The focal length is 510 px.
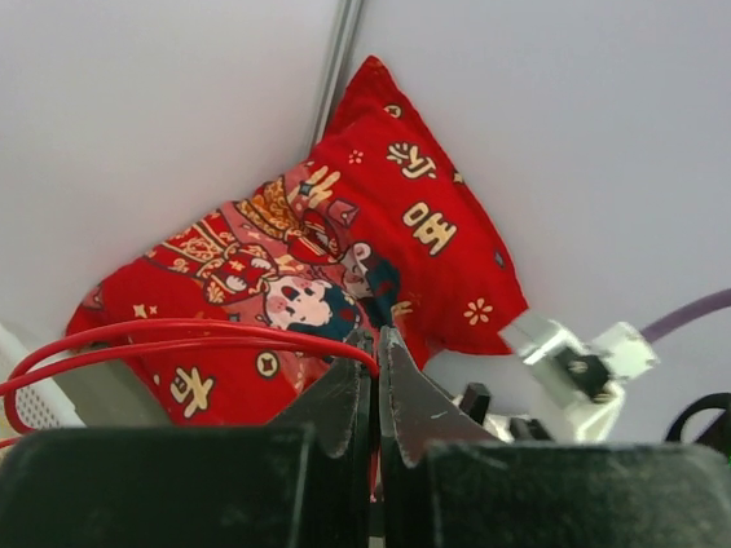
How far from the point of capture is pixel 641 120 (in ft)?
2.006

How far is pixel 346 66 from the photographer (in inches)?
33.04

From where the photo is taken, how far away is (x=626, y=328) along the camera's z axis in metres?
0.220

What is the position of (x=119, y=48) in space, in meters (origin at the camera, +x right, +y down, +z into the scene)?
(-0.276, -0.253, 0.567)

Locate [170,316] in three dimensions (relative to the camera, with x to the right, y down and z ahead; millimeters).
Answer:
(-254, 55, 660)

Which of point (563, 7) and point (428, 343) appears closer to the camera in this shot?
point (563, 7)

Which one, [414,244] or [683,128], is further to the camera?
[414,244]

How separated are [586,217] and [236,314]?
0.493m

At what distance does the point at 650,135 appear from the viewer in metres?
0.611

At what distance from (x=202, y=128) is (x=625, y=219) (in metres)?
0.594

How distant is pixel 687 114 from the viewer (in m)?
0.580

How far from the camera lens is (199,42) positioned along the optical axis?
638 millimetres

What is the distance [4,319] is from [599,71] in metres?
0.818

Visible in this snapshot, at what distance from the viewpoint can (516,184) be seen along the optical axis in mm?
739

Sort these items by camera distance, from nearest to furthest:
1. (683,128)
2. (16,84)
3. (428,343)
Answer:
(16,84) < (683,128) < (428,343)

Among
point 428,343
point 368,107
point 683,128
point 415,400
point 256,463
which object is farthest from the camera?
point 428,343

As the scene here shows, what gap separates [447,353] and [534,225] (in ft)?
0.916

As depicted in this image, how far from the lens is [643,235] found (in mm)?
655

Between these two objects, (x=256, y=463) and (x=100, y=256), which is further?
(x=100, y=256)

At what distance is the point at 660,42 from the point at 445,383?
61.2cm

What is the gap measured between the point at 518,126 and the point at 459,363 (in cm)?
40.9

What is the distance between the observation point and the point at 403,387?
97 mm

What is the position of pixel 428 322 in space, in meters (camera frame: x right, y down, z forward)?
(0.100, 0.077, 0.800)
